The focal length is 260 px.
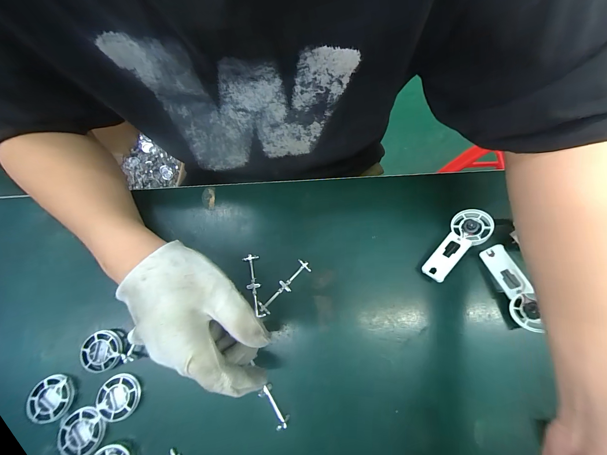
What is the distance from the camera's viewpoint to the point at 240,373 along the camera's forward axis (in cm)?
19.7

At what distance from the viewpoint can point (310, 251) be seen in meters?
0.301

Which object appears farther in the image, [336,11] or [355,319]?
[355,319]

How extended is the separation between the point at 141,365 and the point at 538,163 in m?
0.428

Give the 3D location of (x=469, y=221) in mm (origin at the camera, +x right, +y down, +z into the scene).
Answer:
(189, -6, 292)

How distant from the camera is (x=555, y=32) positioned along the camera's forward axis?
0.543 ft

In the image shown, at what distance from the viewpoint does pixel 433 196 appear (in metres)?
0.327

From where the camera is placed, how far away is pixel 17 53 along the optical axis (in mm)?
204

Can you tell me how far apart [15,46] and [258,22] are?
191mm

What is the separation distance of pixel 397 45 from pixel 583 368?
27.1cm

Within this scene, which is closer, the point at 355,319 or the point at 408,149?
the point at 355,319

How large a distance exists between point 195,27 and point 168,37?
0.028 m

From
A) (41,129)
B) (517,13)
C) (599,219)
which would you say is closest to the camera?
(517,13)

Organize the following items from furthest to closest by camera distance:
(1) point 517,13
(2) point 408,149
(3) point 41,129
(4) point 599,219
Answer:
1. (2) point 408,149
2. (3) point 41,129
3. (4) point 599,219
4. (1) point 517,13

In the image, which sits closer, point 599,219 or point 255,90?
point 599,219

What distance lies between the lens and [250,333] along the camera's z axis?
201mm

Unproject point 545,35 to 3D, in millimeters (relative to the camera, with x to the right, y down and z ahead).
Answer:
(158, -125, 167)

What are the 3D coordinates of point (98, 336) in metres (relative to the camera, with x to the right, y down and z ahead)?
(-0.213, 0.113, 0.267)

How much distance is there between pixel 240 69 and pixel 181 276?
214mm

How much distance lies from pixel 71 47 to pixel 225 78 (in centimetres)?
12.7

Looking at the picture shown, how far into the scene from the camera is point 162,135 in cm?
32.0

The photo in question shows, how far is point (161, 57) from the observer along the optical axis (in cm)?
23.3

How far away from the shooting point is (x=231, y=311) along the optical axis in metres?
0.199
